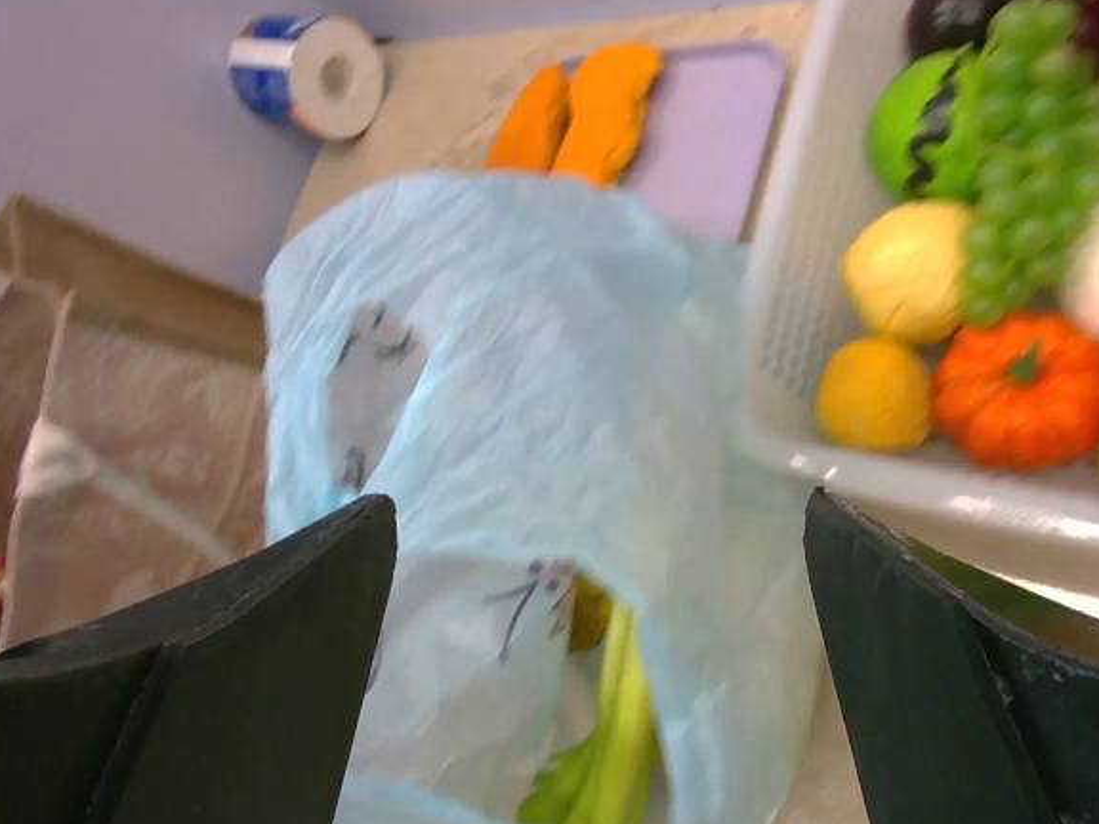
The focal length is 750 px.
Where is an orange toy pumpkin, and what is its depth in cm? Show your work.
Location: (1027, 386)
Opposite edges: (1027, 313), (1027, 470)
Size in the image = 470 - 313 = 157 px
True size ≈ 7.3 cm
Depth = focal length × true size / size in the image = 750 × 7.3 / 157 = 34.9 cm
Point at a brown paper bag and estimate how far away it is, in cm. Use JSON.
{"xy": [119, 365], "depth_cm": 38.6}
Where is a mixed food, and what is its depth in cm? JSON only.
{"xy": [1021, 288], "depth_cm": 34.3}
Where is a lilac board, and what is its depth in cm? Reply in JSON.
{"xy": [716, 94], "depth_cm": 54.0}
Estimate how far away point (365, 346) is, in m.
0.308
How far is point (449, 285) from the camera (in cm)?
29.4
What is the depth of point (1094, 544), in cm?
27.4
